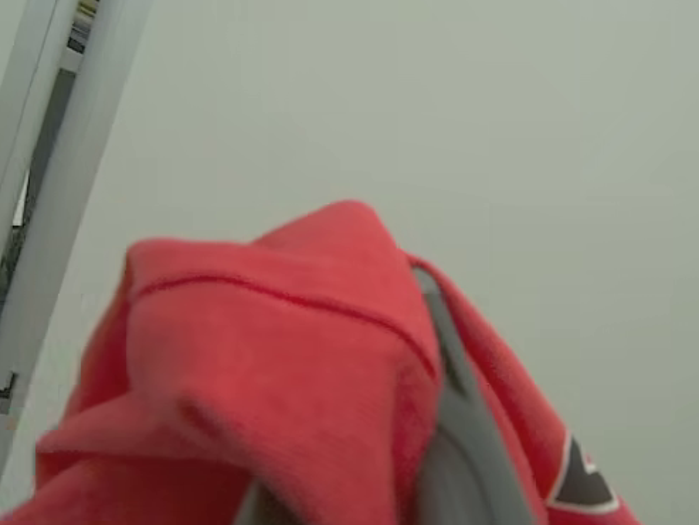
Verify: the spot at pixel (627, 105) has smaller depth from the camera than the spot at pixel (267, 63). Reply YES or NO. NO
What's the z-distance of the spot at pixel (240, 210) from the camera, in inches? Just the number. 24.3
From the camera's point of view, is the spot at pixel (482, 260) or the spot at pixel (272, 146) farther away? spot at pixel (482, 260)
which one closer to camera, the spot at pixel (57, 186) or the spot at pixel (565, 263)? spot at pixel (57, 186)
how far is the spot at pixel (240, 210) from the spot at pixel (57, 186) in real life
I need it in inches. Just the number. 5.8
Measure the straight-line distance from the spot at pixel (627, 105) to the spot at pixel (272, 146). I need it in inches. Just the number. 16.8
